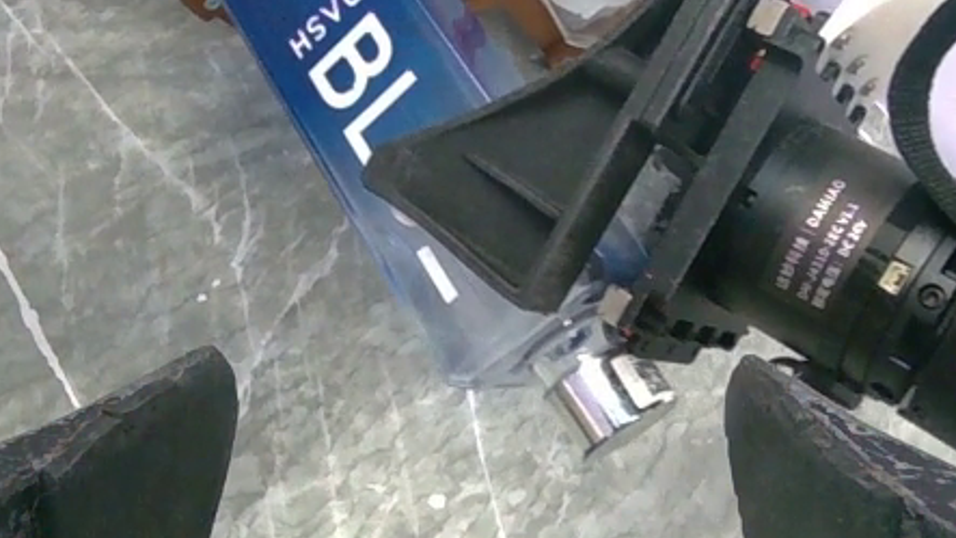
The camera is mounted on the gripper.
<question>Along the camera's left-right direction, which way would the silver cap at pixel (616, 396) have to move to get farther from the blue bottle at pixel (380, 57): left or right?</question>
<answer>Right</answer>
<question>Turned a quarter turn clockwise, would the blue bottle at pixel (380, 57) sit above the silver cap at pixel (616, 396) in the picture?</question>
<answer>Yes</answer>
